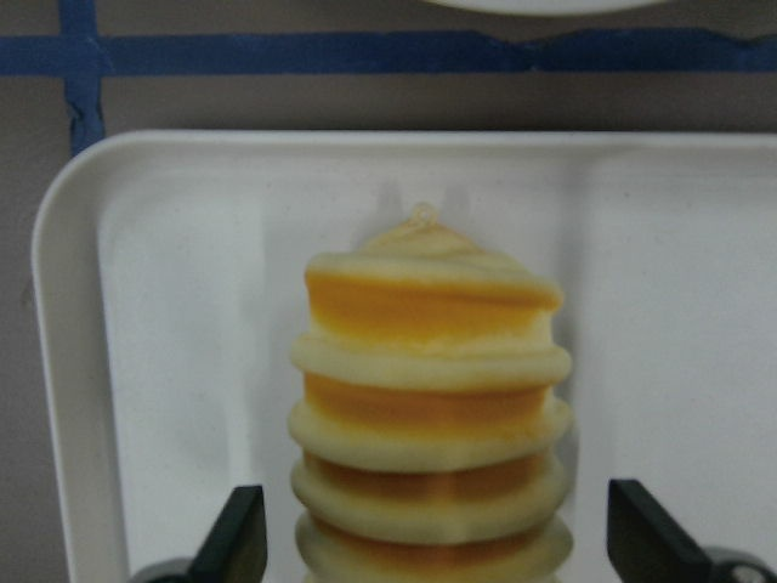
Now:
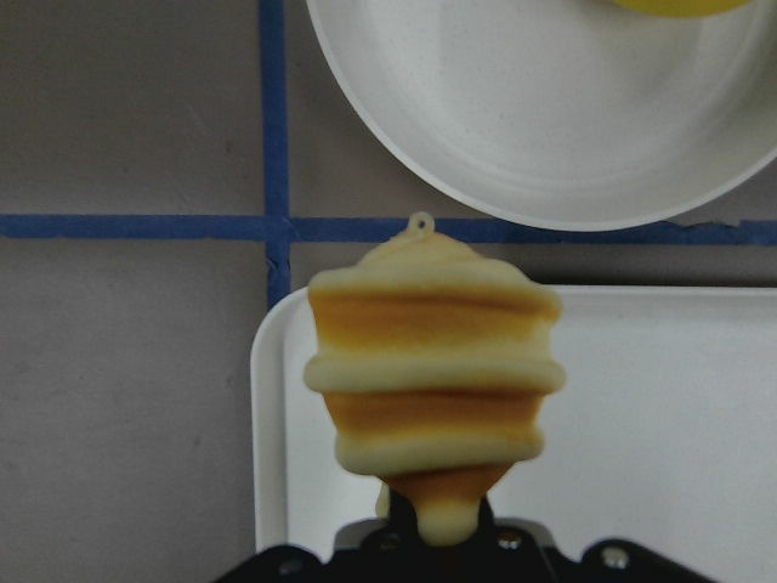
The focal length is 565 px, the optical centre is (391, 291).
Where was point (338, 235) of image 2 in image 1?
[172, 63]
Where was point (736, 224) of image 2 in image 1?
out of view
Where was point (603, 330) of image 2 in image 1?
[599, 219]
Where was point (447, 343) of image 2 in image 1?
moved
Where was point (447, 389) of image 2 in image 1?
moved
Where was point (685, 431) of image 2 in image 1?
[730, 386]
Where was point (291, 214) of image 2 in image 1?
[101, 31]
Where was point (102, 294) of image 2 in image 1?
out of view
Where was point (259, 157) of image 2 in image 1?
out of view
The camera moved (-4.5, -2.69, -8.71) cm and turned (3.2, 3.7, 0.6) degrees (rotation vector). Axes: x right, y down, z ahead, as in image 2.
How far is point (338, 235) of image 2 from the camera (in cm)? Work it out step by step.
Match in image 1: (172, 63)
Lens distortion: small
With the camera's turn undone = (172, 63) rotated by (-3.2, -3.7, -0.6) degrees = (132, 96)
Parallax in x = 132 - 338 = -206 px
Pixels from centre = 132 - 391 = -259 px
Depth = (focal length * move right - pixels from centre * move ahead) / parallax = (565 * (-4.5) - (-259) * (-8.71)) / (-206) = (-2542.5 - 2255.89) / (-206) = -4798.39 / (-206) = 23.3 cm
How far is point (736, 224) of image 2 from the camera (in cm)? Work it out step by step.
Match in image 1: out of view, so can't triangulate
Estimated depth: about 22.9 cm
